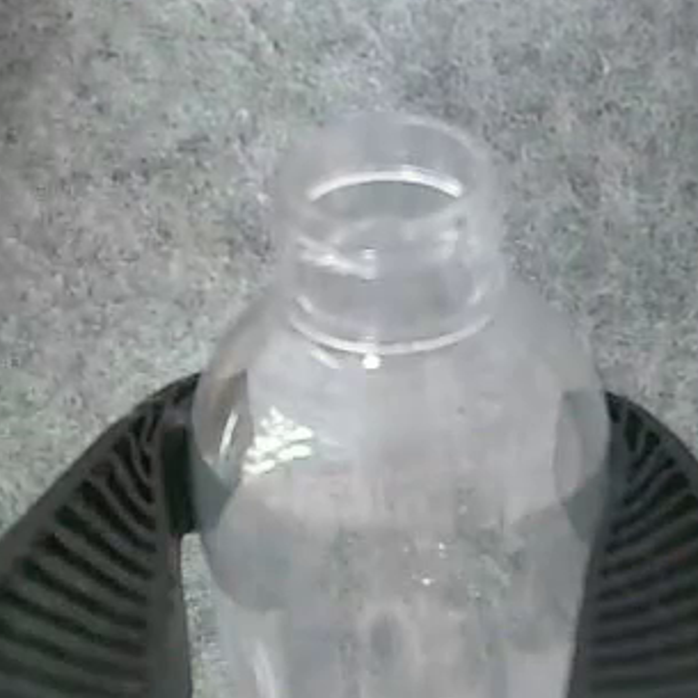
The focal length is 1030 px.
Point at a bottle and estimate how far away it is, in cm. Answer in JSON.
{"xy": [399, 413], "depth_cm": 11.9}
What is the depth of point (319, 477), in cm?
11.7
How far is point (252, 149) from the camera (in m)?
0.22
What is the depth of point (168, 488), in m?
0.11
